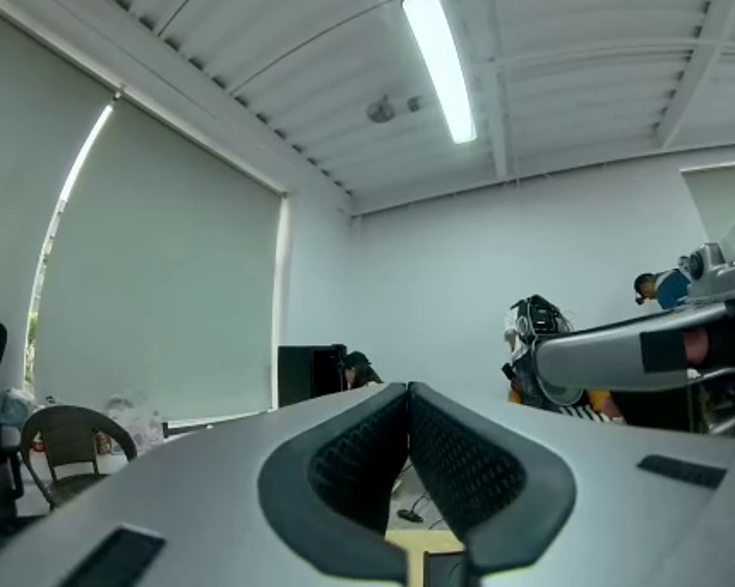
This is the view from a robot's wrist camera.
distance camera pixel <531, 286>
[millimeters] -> That's 2332 mm.
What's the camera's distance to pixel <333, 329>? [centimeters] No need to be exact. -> Estimated at 315 cm.
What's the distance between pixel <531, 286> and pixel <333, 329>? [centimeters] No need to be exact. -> I get 229 cm.
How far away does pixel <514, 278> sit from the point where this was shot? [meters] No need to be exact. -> The depth is 2.44 m.
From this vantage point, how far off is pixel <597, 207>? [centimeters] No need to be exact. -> Roughly 200 cm from the viewpoint.
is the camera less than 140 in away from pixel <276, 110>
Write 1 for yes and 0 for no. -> 1
